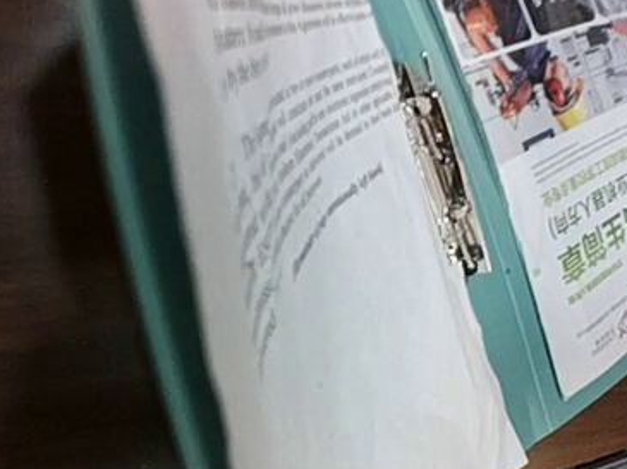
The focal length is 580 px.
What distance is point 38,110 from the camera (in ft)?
0.699

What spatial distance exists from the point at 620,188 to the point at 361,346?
0.229m

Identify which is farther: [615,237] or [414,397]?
[615,237]

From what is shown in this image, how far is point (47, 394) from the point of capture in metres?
0.216

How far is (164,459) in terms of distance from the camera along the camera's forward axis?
23.1 centimetres

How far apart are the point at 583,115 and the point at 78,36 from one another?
253mm

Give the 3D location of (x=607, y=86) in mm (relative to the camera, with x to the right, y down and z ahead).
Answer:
(167, -87, 300)

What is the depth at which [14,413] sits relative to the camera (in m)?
0.211

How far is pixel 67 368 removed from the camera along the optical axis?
0.218m

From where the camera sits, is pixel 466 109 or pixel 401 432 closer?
pixel 401 432

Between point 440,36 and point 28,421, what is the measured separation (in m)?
0.250

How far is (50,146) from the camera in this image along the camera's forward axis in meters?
0.215

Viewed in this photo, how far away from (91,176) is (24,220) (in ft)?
0.106

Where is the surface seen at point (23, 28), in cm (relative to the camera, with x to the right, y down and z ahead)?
(-11.7, -8.6, 21.0)

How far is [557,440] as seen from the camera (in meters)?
0.295

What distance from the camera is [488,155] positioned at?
0.895ft

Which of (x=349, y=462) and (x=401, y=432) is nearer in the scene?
(x=349, y=462)
